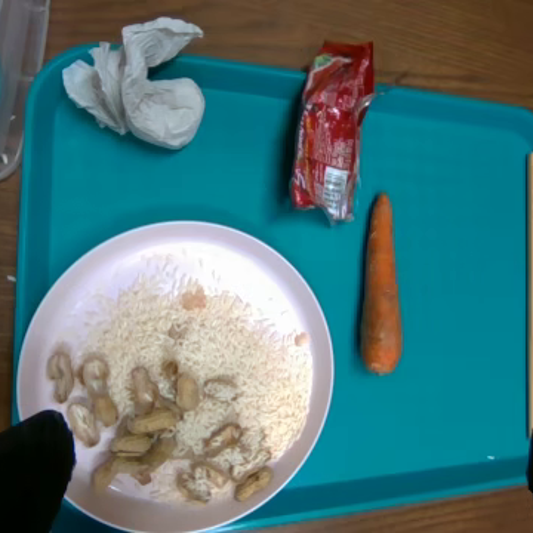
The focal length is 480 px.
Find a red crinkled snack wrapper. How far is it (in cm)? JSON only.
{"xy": [338, 89], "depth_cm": 33.7}
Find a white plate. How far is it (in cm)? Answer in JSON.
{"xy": [236, 265], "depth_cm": 31.5}
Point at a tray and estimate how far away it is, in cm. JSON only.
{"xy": [424, 438], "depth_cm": 36.1}
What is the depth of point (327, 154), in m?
0.345
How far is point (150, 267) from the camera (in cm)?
30.0
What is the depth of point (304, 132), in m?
0.328
